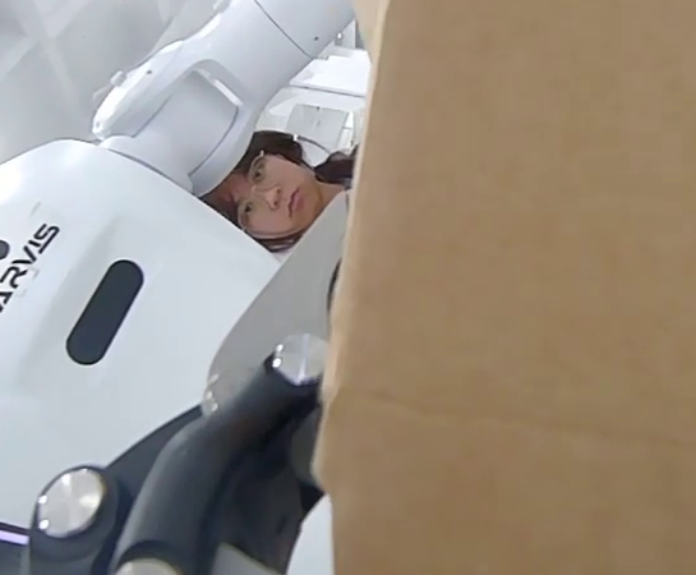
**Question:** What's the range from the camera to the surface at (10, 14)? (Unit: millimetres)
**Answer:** Around 4550 millimetres.

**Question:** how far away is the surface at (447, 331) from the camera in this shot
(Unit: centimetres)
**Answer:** Around 6 centimetres.

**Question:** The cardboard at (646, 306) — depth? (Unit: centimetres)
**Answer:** Around 6 centimetres.

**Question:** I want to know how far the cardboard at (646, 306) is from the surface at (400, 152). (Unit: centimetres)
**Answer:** Around 3 centimetres.

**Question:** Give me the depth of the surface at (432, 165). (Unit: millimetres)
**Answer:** Around 70 millimetres.

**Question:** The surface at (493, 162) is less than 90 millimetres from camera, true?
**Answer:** Yes.

